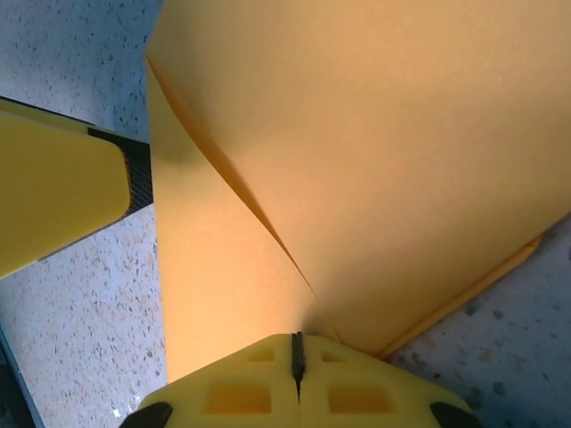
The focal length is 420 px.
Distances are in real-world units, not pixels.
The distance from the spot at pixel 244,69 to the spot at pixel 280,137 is 22 mm.
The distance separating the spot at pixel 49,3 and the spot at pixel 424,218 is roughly 241 mm.
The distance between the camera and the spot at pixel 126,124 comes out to 161 mm.
